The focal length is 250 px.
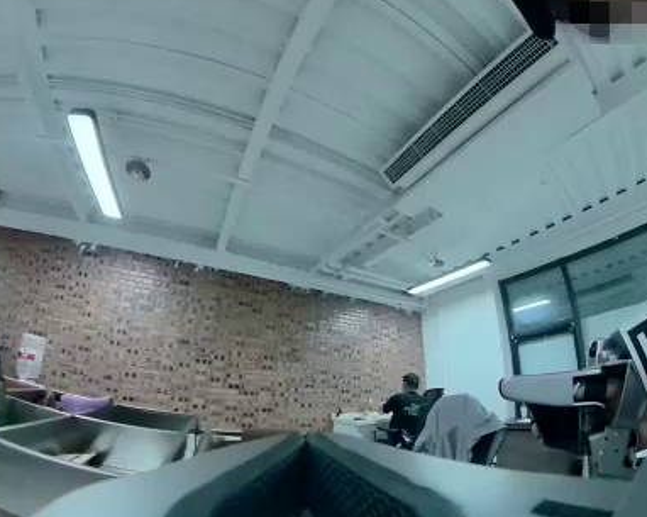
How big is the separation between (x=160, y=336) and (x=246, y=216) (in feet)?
6.327

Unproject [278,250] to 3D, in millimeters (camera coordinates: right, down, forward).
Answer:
(-672, -136, 3845)

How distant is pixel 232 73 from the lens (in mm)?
1838

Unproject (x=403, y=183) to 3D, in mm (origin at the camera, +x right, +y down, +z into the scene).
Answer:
(667, -633, 2114)

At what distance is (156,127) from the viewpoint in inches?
86.96

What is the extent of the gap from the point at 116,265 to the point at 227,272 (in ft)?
5.279

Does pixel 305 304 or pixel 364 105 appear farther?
pixel 305 304

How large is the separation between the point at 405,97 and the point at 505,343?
3370 millimetres

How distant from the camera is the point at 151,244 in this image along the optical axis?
10.783ft

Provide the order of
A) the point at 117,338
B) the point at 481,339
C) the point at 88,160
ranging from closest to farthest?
1. the point at 88,160
2. the point at 117,338
3. the point at 481,339

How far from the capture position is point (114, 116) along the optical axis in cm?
201.1

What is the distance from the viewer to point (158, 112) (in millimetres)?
2074

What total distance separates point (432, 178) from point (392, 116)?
0.607m

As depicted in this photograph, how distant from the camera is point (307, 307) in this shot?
3812mm

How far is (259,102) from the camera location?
81.31 inches

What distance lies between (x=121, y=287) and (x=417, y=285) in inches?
176.24

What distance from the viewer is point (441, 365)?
3.912 metres

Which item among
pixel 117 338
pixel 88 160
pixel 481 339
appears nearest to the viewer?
pixel 88 160

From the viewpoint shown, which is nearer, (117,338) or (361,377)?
(117,338)

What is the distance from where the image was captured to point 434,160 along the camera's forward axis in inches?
72.23

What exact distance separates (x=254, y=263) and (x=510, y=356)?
12.959ft

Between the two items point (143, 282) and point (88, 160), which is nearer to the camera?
point (88, 160)

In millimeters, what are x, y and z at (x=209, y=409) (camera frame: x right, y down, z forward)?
(-1461, 1879, 2705)
